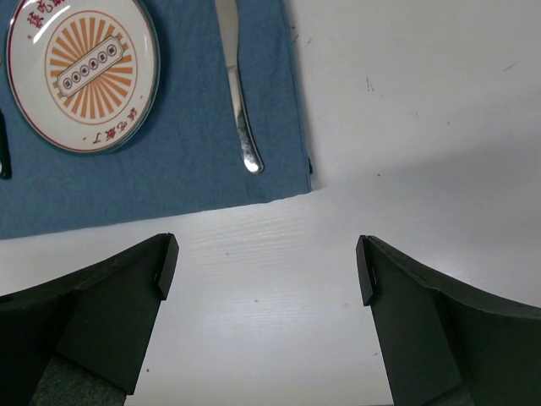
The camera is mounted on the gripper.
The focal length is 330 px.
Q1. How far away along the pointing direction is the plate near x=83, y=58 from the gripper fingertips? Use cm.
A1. ~28.4 cm

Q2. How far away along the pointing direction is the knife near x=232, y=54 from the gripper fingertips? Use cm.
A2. ~25.1 cm

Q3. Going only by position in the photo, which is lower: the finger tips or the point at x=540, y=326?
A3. the point at x=540, y=326

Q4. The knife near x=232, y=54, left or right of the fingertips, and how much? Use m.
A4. 0.043 m left

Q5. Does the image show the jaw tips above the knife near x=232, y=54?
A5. no

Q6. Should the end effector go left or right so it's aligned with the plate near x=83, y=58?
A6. left

